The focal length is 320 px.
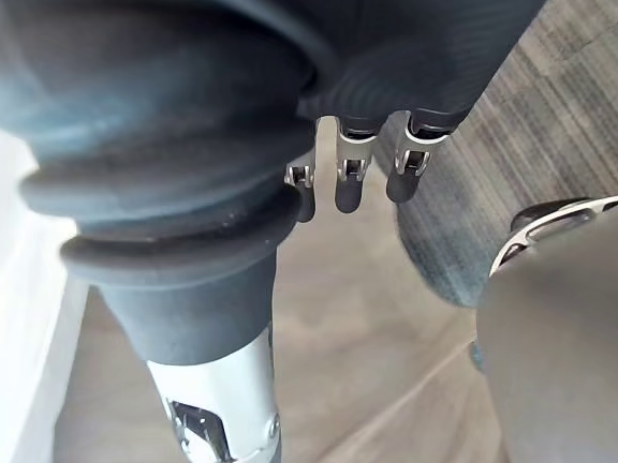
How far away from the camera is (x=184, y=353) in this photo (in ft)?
0.212

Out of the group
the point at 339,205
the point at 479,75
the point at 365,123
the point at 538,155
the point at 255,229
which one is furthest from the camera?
the point at 538,155

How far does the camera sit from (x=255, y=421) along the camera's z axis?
0.076m

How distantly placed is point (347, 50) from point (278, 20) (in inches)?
0.83

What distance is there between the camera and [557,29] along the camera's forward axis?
0.490 m

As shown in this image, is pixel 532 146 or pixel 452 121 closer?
pixel 452 121

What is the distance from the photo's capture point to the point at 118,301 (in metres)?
0.059

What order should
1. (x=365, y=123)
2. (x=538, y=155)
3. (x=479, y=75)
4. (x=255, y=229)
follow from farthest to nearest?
1. (x=538, y=155)
2. (x=365, y=123)
3. (x=479, y=75)
4. (x=255, y=229)

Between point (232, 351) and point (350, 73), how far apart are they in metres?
0.068

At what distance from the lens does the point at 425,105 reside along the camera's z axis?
0.323 feet

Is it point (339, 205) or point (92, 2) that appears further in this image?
point (339, 205)

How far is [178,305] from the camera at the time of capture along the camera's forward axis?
60mm

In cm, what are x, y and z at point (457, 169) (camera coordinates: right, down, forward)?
(27.3, -11.3, 59.6)

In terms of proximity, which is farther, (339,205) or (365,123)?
(339,205)

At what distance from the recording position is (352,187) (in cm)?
18.2

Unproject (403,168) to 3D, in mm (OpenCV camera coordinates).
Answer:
(48, -31, 163)

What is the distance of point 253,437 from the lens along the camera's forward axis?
0.250ft

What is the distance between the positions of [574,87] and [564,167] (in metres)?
0.120

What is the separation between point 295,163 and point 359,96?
0.194 feet

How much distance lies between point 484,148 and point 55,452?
657 mm

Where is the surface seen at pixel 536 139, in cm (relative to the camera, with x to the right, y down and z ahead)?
(36.5, -14.7, 51.9)

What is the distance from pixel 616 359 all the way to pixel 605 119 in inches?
19.51

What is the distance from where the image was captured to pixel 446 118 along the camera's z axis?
0.113 m
